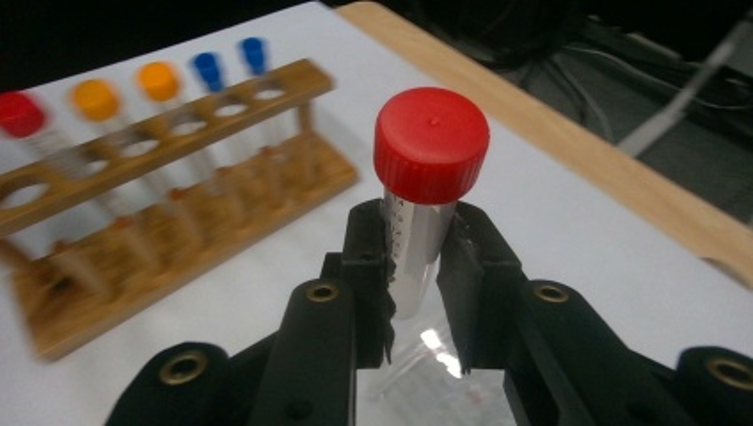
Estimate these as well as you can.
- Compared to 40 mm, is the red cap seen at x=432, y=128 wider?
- nope
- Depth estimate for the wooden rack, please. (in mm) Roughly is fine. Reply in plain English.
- The depth of the wooden rack is 280 mm.
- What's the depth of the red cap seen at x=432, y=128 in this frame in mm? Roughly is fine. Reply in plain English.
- The red cap seen at x=432, y=128 is at a depth of 56 mm.
